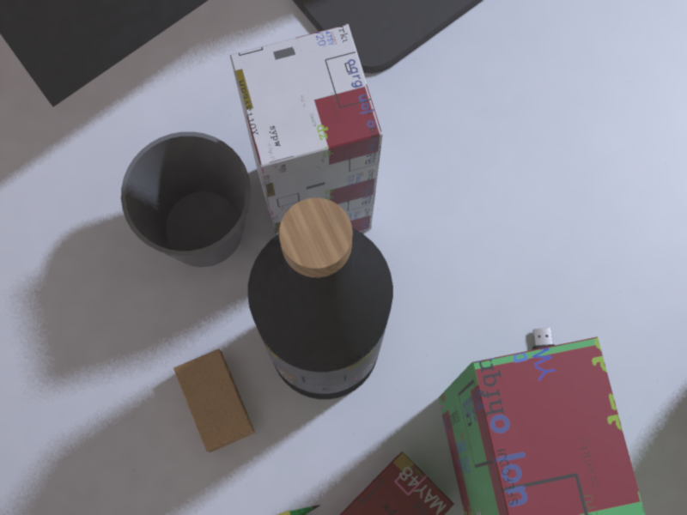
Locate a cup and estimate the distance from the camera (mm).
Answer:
(187, 197), 726 mm

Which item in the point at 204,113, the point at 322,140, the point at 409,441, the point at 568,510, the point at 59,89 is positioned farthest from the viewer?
the point at 204,113

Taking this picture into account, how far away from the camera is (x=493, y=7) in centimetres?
76.7

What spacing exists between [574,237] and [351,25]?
228mm

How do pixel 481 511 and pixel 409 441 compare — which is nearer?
pixel 481 511

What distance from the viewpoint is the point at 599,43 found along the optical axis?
761 mm

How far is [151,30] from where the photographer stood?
2.122 feet

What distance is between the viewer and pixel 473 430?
1.842 ft

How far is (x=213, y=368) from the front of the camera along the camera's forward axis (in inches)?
26.68

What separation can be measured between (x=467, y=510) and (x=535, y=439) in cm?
16.2

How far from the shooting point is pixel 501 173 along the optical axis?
0.736 metres

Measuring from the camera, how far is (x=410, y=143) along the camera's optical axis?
741 mm

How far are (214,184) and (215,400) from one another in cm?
15.3

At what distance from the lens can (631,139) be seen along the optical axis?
29.24 inches

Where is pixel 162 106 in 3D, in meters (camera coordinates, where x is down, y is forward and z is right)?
(-0.112, 0.747, -0.134)

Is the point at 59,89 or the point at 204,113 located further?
the point at 204,113

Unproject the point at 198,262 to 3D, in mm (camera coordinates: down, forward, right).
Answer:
(3, 679, -98)

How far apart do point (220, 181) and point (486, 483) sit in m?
0.285
